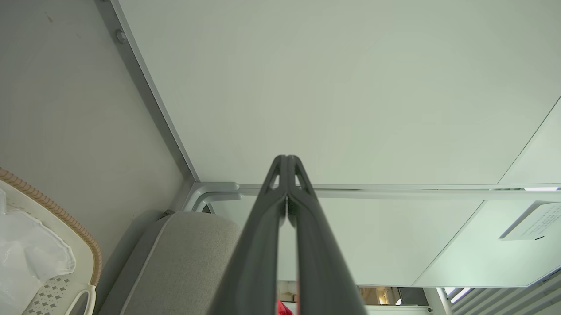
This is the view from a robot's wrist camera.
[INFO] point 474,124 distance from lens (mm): 667
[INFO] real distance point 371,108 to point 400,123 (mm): 113
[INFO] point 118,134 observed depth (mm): 626
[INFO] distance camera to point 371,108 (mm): 660
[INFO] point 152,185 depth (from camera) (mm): 753
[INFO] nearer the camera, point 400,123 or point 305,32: point 305,32
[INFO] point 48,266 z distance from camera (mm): 365
